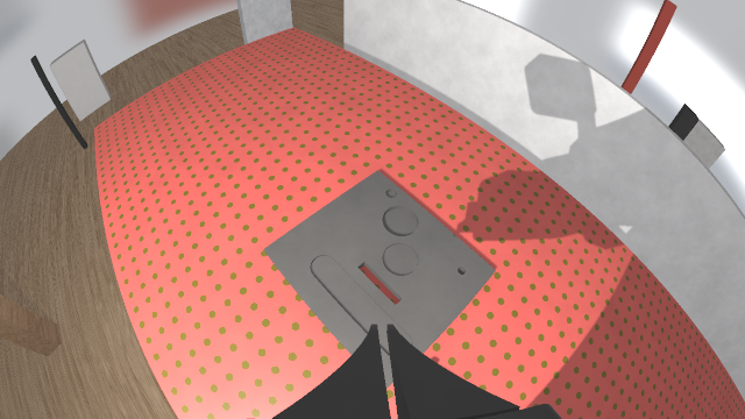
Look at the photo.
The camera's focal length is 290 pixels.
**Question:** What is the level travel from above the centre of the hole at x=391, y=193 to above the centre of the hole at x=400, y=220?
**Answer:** 1.6 inches.

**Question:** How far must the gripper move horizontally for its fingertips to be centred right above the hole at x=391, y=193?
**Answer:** 7.8 inches.

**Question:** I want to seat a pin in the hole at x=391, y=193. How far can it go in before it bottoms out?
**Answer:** 0.2 inches.

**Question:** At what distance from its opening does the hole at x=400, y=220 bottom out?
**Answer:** 0.3 inches.

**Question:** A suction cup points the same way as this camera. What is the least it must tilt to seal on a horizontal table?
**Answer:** 34 degrees.

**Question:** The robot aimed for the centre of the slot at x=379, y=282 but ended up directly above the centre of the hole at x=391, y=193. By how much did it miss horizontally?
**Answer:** 4.8 inches.

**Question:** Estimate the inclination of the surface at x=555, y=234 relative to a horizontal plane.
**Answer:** 0 degrees.

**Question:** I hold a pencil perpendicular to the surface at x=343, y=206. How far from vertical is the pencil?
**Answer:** 0 degrees.

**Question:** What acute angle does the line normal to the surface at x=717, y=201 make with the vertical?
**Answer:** 90 degrees.

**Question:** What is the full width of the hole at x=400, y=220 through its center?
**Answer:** 1.7 inches.

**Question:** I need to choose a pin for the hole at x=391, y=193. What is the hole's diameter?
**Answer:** 0.5 inches.

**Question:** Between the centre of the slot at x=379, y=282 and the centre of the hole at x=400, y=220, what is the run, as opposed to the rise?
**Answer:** 3.3 inches.

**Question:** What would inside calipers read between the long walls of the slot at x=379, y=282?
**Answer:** 0.4 inches.

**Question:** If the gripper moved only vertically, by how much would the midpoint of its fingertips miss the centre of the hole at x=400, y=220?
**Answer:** 6.3 inches.

